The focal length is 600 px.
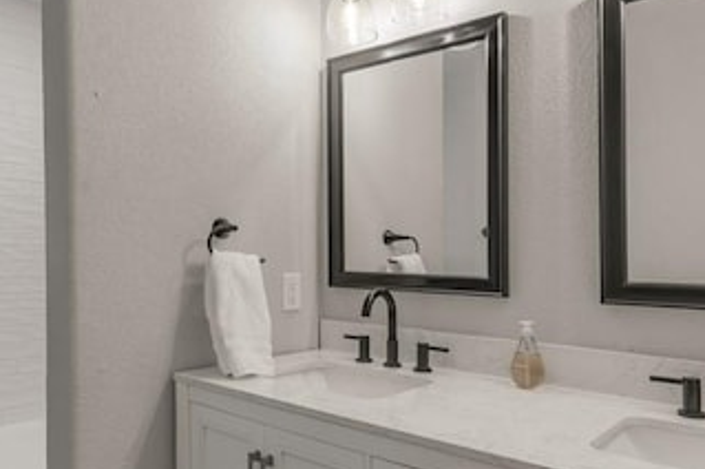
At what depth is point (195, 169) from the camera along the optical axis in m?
1.76

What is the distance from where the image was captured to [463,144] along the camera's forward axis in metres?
1.82

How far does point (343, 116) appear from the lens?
210 cm

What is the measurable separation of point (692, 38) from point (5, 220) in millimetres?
2791

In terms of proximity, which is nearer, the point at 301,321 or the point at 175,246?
the point at 175,246

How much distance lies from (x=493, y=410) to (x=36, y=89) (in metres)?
2.66

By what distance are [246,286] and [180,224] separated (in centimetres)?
26

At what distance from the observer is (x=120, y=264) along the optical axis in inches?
61.9

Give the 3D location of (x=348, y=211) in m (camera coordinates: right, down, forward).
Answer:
(-0.02, -0.08, 2.08)

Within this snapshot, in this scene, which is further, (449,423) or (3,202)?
(3,202)

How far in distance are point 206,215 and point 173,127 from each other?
0.27 m

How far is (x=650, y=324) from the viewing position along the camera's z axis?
1465 millimetres

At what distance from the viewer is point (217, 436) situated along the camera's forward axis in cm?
155

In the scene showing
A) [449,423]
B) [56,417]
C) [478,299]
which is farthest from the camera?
[478,299]

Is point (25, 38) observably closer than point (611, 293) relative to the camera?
No

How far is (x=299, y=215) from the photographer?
210 centimetres

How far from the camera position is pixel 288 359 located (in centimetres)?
196

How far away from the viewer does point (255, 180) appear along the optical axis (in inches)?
76.5

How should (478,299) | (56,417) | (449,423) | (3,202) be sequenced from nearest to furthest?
(449,423) → (56,417) → (478,299) → (3,202)

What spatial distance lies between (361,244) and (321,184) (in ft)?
0.92

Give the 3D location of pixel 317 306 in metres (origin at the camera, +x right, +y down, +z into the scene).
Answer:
(-0.13, 0.26, 2.16)

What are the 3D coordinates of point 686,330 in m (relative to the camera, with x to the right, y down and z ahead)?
(0.79, 0.23, 1.41)

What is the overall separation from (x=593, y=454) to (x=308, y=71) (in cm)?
157
